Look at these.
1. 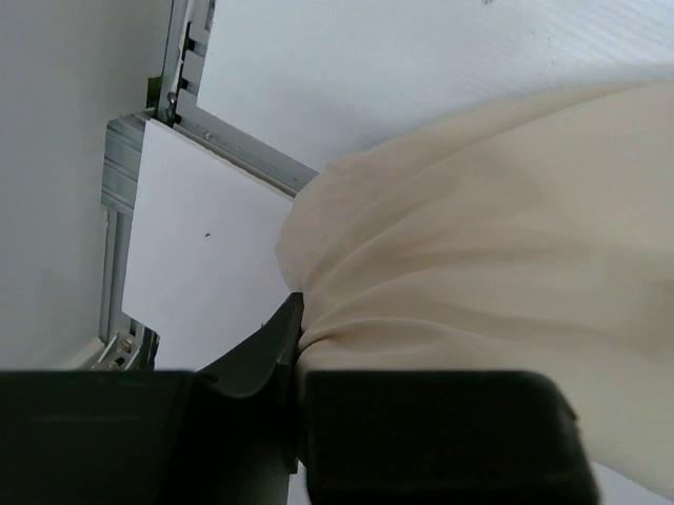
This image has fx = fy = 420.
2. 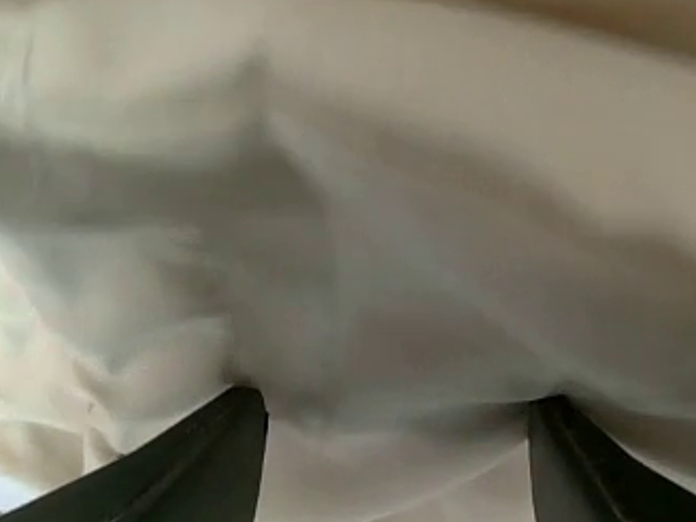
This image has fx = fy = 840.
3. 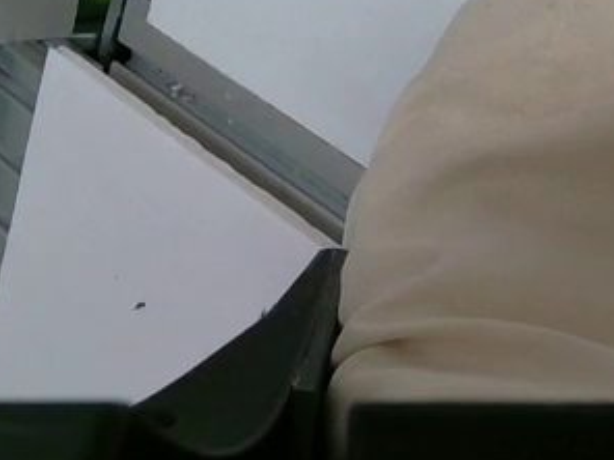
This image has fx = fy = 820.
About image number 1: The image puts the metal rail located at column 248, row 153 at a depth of 31 cm.
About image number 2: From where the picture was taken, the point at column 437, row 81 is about 10 cm away.
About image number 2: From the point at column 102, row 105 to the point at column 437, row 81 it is 5 cm.
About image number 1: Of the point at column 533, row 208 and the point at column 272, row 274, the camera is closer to the point at column 533, row 208.
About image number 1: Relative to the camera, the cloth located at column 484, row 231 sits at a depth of 25 cm.
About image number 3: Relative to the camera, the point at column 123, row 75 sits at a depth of 32 cm.
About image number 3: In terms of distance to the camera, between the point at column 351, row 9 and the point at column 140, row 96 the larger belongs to the point at column 140, row 96.
